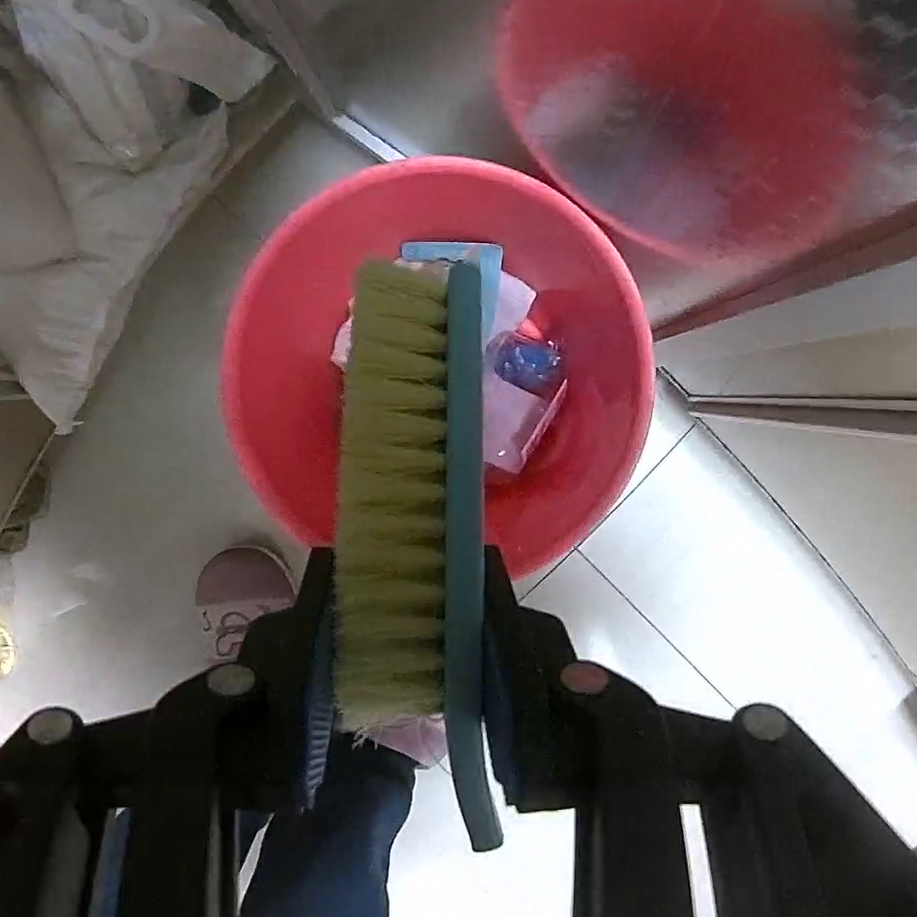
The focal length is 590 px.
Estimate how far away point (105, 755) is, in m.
0.06
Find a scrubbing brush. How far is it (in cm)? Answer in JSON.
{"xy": [408, 505], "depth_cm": 10.3}
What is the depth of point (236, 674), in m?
0.07
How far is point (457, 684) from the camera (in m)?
0.09
